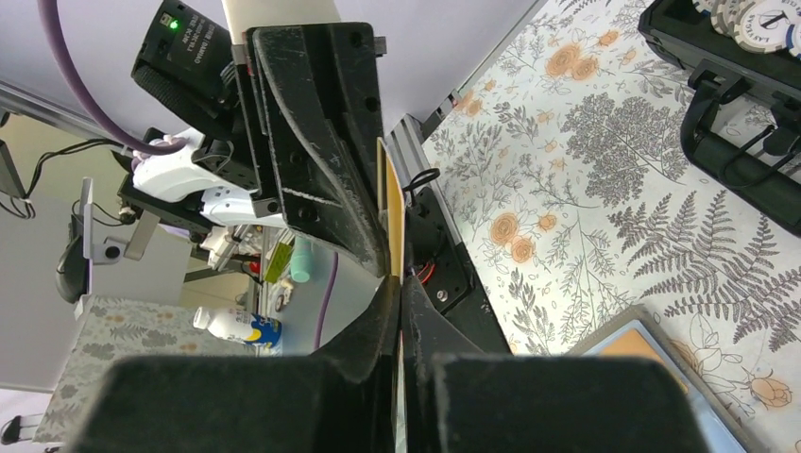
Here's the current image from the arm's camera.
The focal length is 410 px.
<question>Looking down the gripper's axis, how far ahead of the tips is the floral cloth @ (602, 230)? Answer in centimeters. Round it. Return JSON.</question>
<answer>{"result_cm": 16}</answer>
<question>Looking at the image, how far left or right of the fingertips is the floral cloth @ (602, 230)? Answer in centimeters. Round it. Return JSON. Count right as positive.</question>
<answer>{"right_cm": 18}</answer>
